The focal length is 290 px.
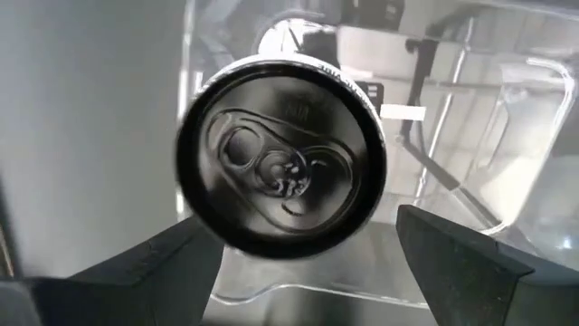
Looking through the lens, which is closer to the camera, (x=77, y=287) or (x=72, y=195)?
(x=77, y=287)

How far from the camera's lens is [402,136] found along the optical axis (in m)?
0.240

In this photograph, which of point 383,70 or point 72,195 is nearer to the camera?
point 383,70

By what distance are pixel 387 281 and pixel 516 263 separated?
244mm

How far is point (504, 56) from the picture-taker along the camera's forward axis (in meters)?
0.215

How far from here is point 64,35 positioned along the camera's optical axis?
23.7cm

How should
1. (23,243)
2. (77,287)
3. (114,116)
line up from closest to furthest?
(77,287) < (114,116) < (23,243)

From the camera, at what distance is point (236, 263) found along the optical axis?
291 mm

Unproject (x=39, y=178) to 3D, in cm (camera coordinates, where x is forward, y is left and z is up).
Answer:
(28.0, 24.4, -1.3)

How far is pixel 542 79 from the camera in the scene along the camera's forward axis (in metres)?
0.218

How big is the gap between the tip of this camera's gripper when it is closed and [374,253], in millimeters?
190

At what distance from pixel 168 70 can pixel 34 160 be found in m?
0.165

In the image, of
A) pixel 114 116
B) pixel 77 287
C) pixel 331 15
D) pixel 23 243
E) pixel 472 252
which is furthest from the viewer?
pixel 23 243

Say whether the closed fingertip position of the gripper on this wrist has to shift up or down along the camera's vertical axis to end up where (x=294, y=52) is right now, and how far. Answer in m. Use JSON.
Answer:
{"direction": "up", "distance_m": 0.106}

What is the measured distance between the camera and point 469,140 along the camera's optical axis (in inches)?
9.31

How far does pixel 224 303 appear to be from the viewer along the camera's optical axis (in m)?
0.309

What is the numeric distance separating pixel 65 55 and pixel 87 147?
7.9 cm

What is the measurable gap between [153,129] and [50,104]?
9.5 cm

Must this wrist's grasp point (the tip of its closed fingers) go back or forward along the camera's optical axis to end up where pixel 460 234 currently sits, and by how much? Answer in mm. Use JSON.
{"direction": "back", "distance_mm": 32}

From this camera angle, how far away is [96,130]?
0.260m

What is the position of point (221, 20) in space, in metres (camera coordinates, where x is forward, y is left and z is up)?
(0.224, 0.054, 0.111)

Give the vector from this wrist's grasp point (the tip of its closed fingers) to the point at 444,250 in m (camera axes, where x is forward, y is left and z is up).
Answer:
(-0.029, -0.032, -0.004)

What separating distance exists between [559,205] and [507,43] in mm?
146

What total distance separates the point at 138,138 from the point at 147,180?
0.040 meters

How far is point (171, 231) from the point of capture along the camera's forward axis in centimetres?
7.7

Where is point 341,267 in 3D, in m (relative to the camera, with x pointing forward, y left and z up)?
(0.283, -0.048, -0.099)

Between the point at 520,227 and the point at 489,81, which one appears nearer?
the point at 489,81
